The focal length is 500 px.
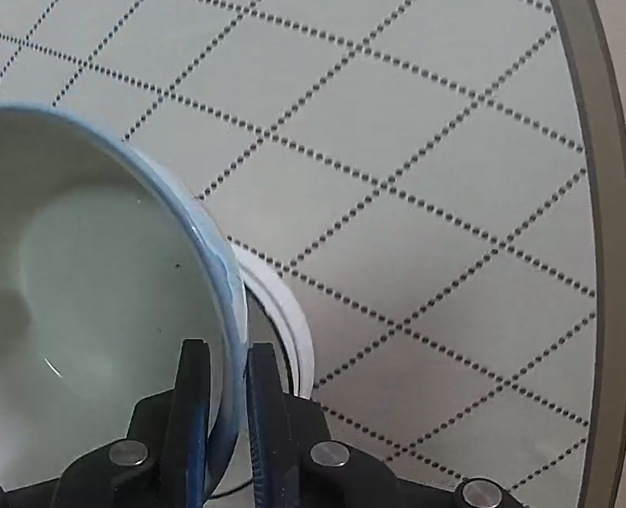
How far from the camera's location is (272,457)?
80 mm

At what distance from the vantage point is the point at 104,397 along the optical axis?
0.159 meters

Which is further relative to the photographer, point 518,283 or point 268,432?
point 518,283

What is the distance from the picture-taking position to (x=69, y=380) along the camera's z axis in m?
0.158

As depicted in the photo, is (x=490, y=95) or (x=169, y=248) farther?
(x=490, y=95)

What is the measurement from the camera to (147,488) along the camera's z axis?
7.2 cm

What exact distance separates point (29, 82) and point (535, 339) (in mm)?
331

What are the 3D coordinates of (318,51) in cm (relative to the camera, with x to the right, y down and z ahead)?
(0.5, -9.7, 22.7)

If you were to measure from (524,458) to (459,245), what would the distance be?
0.387 feet

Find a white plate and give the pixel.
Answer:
(293,326)

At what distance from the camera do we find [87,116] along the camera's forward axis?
262mm

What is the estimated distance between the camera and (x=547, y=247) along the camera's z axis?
0.214 m

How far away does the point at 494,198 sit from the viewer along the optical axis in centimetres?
21.8

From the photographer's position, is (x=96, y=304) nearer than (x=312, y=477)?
No

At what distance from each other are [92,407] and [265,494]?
0.358 feet

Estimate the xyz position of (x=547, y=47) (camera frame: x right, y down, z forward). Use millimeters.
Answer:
(115, -93, 201)

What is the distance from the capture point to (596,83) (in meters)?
0.198

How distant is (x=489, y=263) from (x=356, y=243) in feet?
0.212
